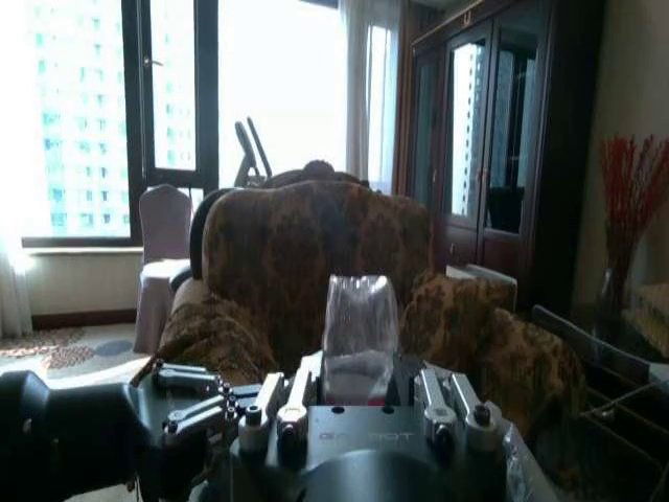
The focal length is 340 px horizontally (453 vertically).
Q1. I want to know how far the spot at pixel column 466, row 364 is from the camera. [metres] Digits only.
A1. 1.08

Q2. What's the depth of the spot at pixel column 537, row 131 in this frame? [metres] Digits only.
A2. 2.07

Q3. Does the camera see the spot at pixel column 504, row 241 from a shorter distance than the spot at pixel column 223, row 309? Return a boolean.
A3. false

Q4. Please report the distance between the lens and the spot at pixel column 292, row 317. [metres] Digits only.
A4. 1.30

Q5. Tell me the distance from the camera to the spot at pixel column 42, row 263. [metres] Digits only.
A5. 2.90

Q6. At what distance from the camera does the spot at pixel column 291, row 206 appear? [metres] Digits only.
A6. 1.34

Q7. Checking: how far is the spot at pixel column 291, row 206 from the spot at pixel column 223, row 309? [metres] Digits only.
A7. 0.41

